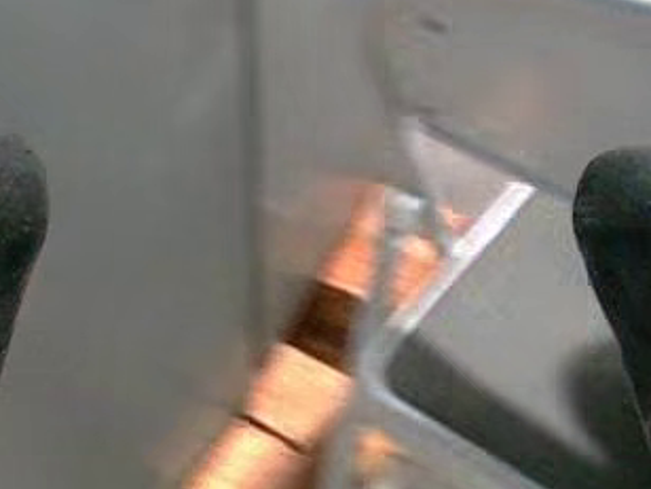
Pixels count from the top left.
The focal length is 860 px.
[request] which of the point at column 271, row 420 and the point at column 461, row 456 does the camera see from farther away
[reply] the point at column 271, row 420
[request] which of the point at column 419, row 138 and the point at column 512, row 394 does the camera see from farther away
[reply] the point at column 512, row 394
[request] which of the point at column 584, row 236 and the point at column 400, row 9 does the camera see from farther away
[reply] the point at column 400, row 9
